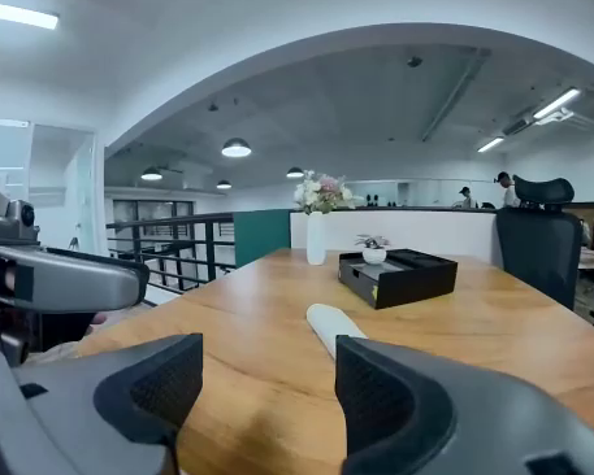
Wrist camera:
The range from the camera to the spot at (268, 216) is 1182 millimetres.
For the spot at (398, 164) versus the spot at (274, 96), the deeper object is the spot at (398, 164).
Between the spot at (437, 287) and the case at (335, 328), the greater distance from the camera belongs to the spot at (437, 287).
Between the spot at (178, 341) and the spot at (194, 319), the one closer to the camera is the spot at (178, 341).
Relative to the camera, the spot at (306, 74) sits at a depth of 2737 millimetres.
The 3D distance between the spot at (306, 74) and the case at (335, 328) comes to 3742 millimetres.
